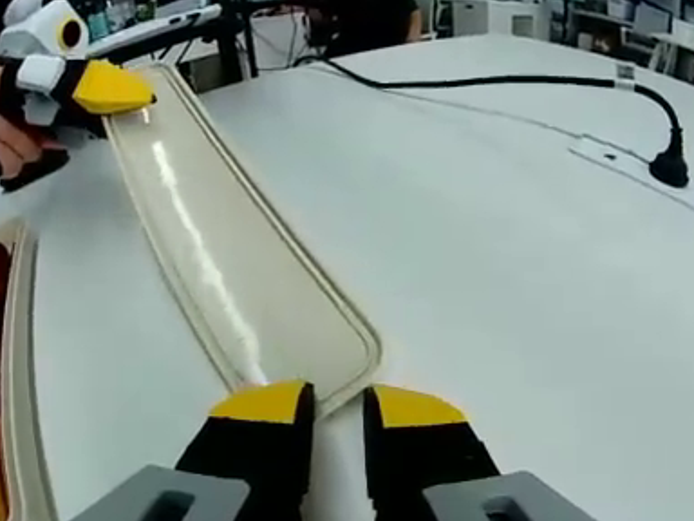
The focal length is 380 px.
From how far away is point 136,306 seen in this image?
6.65 inches

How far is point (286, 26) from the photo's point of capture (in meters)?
1.636

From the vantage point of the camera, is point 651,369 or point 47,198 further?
point 47,198

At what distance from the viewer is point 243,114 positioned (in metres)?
0.379

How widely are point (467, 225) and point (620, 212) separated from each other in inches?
4.19

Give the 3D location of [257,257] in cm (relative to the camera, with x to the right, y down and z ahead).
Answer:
(-3.8, -0.1, 16.0)

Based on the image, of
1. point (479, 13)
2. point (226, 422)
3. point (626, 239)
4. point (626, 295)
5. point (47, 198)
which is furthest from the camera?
point (479, 13)

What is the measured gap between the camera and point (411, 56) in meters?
0.546

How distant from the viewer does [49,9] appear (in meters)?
0.187

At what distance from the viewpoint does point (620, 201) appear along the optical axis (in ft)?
0.657

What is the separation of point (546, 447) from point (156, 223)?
188 millimetres

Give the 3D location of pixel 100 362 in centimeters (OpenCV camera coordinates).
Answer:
(-11.0, 5.0, 14.2)

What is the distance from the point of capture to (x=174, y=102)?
0.210 meters

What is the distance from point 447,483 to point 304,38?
2088 mm

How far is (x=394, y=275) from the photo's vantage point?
0.572 feet

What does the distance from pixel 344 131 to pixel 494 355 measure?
0.239m

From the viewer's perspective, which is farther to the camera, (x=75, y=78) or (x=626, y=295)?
(x=75, y=78)

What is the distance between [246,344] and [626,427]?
0.145 meters

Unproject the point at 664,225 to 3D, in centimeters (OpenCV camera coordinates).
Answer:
(19.9, -1.4, 17.7)

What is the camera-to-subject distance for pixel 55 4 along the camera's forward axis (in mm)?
191

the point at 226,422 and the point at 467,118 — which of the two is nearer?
the point at 226,422

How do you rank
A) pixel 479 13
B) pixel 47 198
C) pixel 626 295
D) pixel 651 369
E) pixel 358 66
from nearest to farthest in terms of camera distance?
pixel 651 369
pixel 626 295
pixel 47 198
pixel 358 66
pixel 479 13

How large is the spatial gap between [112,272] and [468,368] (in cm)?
19.1
